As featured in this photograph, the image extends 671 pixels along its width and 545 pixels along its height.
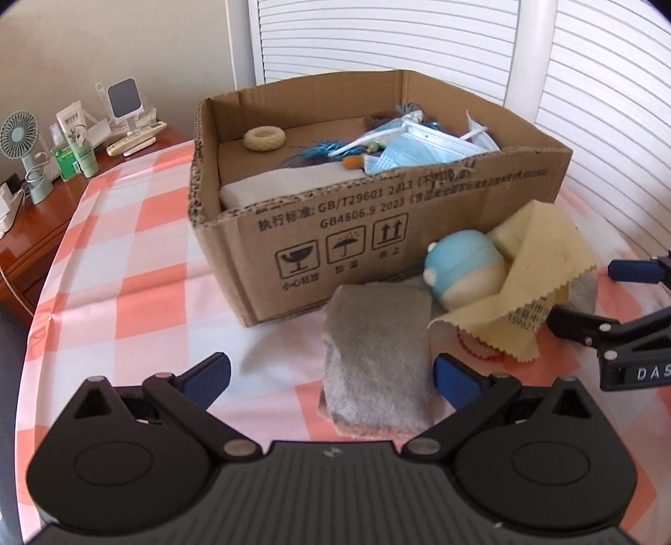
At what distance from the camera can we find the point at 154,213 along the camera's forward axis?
0.25 meters

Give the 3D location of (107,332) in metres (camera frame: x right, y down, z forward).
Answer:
(-0.151, 0.034, 0.169)

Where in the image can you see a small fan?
(21, 143)

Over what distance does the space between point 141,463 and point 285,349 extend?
120 mm

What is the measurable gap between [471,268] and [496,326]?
3.2cm

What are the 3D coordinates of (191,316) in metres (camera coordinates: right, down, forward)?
(-0.088, 0.021, 0.180)

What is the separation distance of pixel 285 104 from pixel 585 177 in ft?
1.32

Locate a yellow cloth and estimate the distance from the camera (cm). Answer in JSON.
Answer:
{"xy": [532, 273], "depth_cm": 12.2}

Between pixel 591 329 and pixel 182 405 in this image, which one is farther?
pixel 591 329

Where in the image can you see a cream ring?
[264, 138]

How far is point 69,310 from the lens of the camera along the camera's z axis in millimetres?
176

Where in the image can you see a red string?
[477, 348]

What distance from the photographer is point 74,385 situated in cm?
14.1

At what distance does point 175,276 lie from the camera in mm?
201

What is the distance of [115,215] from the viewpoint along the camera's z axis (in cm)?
25.6

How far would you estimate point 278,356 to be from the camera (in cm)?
16.3

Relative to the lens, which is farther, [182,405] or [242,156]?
[242,156]

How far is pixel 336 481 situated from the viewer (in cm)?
4.9

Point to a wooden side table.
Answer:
(42,227)

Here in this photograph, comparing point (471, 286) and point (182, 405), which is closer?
point (182, 405)

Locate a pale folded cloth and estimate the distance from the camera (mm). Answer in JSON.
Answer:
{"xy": [277, 187], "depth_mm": 208}

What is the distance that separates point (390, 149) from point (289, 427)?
0.627 feet

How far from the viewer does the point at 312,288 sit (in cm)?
16.5
